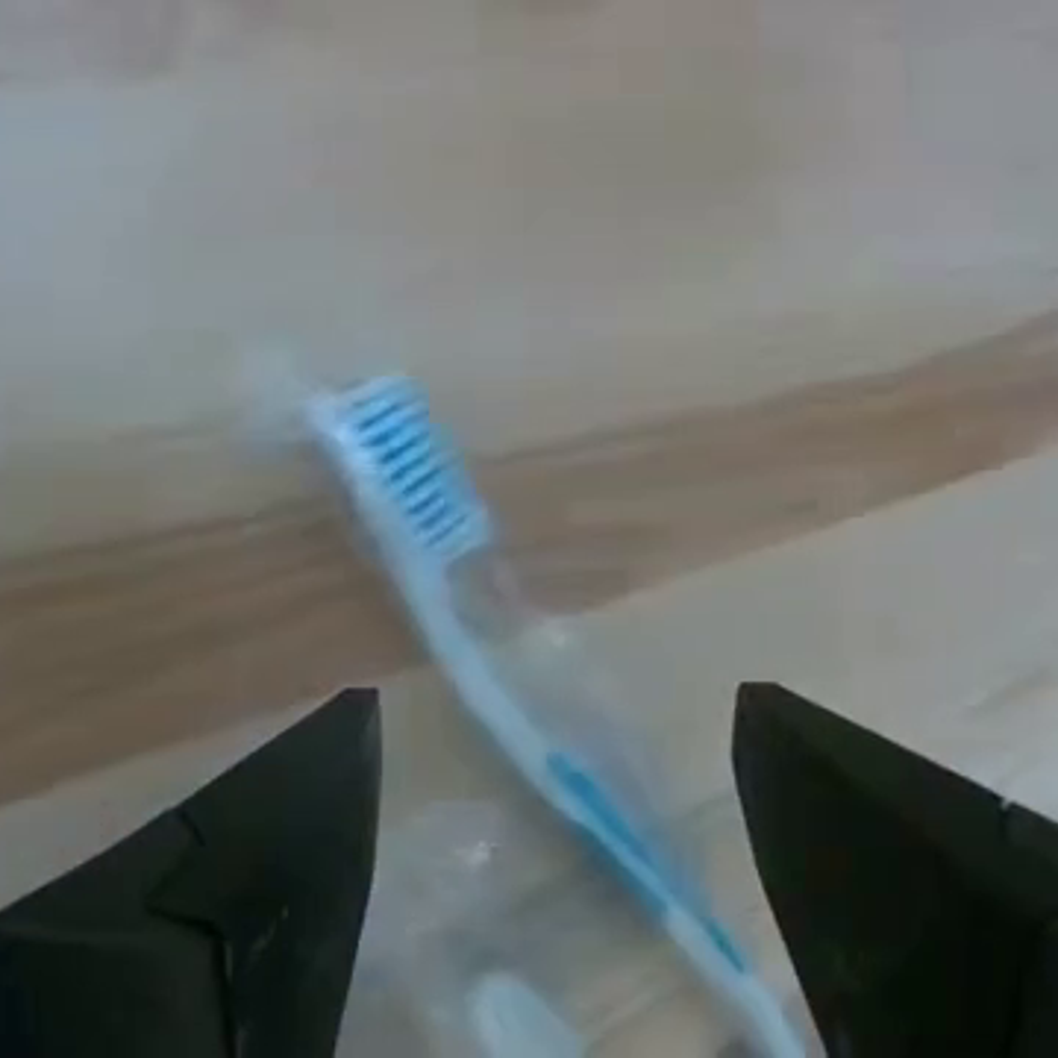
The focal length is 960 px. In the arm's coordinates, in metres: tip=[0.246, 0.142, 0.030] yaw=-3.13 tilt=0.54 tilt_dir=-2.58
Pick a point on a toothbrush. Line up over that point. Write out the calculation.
Toothbrush: pixel (395, 459)
Spot straight below the gripper: (436, 649)
Gap right in the image ≈ -0.009 m
Gap up in the image ≈ 0.028 m
Image right, in the arm's axes = (cos(yaw), sin(yaw)) = (cos(-3.13), sin(-3.13)) = (-1.000, -0.012)
Image up, in the arm's axes = (-sin(yaw), cos(yaw)) = (0.012, -1.000)
Move = gap right × image right + gap up × image up = -0.009 × (-1.000, -0.012) + 0.028 × (0.012, -1.000) = (0.009, -0.028) m
Target = tip + move = (0.246, 0.142) + (0.009, -0.028) = (0.255, 0.114) m
Distance to move = √(0.009² + (-0.028)²) = 0.029 m
Lined up already (within 0.02 m)? 0.029 ≥ 0.02, so no
